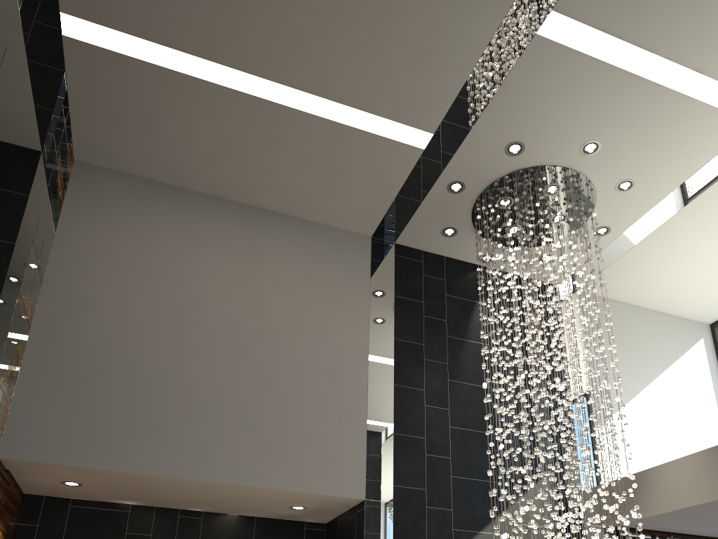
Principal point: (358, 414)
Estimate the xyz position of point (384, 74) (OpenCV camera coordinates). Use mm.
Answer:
(216, -2869, 5104)

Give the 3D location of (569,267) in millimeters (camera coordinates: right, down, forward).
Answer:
(2628, -1834, 7542)

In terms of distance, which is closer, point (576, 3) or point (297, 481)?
point (576, 3)

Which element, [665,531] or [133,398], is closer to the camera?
[133,398]

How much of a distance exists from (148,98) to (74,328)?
2160 millimetres

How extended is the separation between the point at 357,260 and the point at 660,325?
444 cm

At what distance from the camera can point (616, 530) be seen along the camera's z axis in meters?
6.78

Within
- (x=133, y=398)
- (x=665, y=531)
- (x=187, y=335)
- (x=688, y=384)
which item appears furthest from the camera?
(x=688, y=384)

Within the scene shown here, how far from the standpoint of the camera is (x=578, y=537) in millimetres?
6658

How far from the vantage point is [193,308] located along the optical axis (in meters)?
5.99

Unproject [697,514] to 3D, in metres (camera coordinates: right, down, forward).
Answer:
(3.43, 1.00, 6.12)

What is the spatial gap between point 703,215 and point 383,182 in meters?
3.54

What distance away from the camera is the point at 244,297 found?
6.23 meters

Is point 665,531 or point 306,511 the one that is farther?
point 665,531

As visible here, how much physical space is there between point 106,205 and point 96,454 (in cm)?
259

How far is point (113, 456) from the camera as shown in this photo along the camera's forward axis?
5.25 m

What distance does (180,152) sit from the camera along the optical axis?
5964 mm

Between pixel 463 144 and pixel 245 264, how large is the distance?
97.7 inches

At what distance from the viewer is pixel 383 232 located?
23.0 ft

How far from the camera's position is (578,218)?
6052 mm

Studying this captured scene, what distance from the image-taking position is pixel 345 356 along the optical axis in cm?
641

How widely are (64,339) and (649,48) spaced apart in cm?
549

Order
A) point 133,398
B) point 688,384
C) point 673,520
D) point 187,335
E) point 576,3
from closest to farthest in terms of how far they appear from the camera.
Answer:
point 576,3
point 133,398
point 187,335
point 673,520
point 688,384
